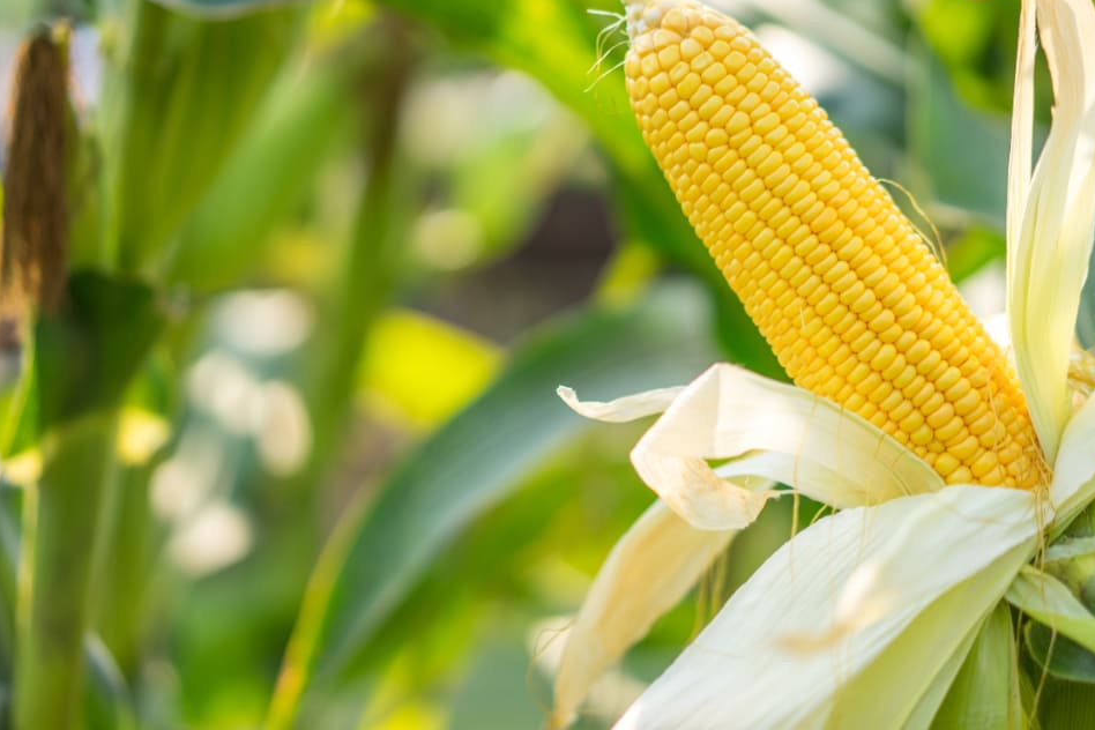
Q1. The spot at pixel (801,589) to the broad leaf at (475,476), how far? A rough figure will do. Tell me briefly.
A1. 0.31 m or so.

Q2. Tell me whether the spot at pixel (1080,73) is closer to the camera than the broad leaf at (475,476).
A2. Yes

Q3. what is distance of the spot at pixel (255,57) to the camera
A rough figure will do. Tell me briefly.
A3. Close to 0.65 m.

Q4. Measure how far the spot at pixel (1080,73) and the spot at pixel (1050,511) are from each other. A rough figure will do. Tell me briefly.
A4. Roughly 0.13 m in a straight line.

